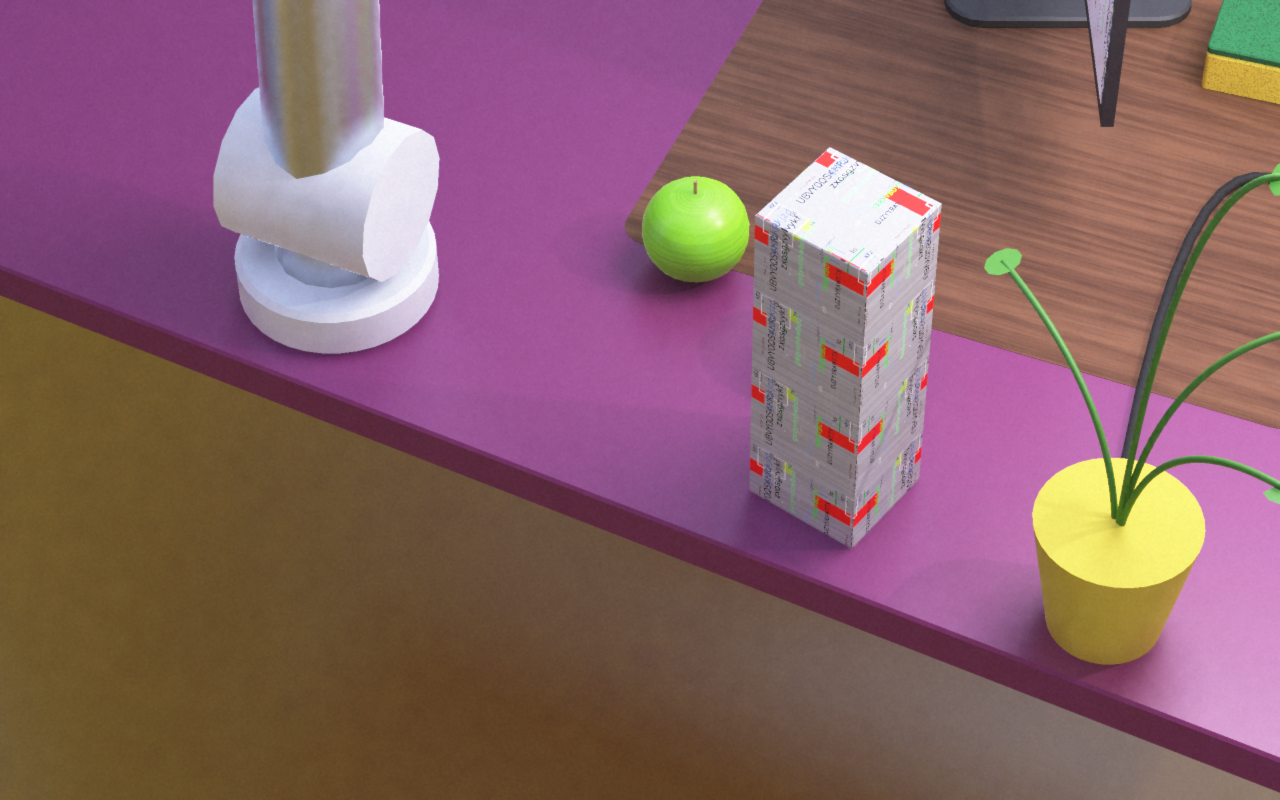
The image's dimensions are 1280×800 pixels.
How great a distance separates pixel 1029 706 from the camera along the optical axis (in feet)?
8.207

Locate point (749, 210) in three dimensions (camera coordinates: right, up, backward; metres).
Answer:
(0.071, 0.122, -1.972)

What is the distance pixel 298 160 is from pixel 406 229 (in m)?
0.091

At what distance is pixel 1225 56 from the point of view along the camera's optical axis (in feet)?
6.626

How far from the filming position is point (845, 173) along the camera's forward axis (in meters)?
1.664

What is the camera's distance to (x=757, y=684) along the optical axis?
252.0 centimetres

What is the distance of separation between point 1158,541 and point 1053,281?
300mm

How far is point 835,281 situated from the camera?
1.633m

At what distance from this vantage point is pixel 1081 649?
1.711 metres

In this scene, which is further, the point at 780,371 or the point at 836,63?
the point at 836,63

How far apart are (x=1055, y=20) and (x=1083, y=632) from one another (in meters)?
0.551

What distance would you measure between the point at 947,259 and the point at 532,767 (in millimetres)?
711

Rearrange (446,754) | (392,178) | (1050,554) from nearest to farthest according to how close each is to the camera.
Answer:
(1050,554)
(392,178)
(446,754)

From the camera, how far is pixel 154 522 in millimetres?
2649

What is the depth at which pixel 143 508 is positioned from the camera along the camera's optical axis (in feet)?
8.727

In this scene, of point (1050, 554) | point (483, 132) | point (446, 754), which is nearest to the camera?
point (1050, 554)

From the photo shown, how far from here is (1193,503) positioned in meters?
1.685

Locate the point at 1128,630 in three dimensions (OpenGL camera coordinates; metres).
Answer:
(0.270, -0.127, -1.685)

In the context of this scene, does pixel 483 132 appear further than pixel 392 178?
Yes

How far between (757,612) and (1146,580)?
3.096ft

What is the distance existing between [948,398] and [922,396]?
0.344ft

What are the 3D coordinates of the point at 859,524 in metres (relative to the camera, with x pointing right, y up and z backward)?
(0.127, -0.072, -1.768)
